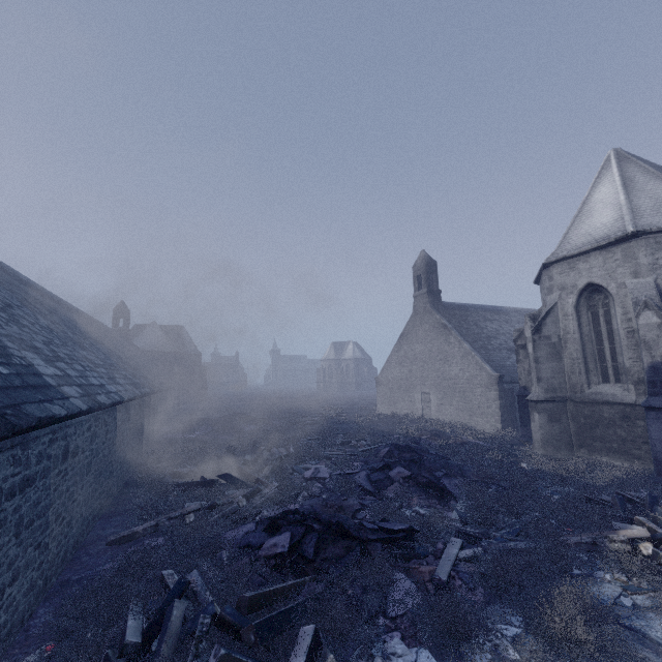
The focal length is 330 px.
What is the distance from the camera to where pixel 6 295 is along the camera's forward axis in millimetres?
9609

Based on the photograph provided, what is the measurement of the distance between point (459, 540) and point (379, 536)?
1621mm

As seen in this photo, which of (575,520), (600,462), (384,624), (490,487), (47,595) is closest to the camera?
(384,624)

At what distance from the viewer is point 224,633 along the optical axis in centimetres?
379

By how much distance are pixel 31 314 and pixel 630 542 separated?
15199 mm

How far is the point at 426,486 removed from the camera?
9148mm

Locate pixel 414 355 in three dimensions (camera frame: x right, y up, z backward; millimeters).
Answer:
(6592, -1924, -26203)

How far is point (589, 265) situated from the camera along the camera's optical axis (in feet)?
38.4

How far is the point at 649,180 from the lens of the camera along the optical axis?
11.9 meters

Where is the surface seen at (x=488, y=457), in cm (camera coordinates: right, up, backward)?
(578, -464, -1212)

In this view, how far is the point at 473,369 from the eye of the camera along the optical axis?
66.5ft

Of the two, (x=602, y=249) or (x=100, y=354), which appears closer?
(x=602, y=249)

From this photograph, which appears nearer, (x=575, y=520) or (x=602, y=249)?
(x=575, y=520)

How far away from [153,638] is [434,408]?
72.3ft

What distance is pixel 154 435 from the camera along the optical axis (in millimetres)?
19203

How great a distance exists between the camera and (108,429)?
8.80m

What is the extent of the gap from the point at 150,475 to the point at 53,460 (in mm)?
6649

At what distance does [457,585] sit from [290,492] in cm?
511

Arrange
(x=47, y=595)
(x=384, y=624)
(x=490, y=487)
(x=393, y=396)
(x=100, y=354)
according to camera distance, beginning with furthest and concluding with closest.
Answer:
(x=393, y=396), (x=100, y=354), (x=490, y=487), (x=47, y=595), (x=384, y=624)

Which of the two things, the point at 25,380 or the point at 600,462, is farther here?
the point at 600,462

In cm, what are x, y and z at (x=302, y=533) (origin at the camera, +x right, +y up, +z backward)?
(-49, -347, -568)

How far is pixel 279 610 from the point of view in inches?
158

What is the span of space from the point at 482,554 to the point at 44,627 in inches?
253
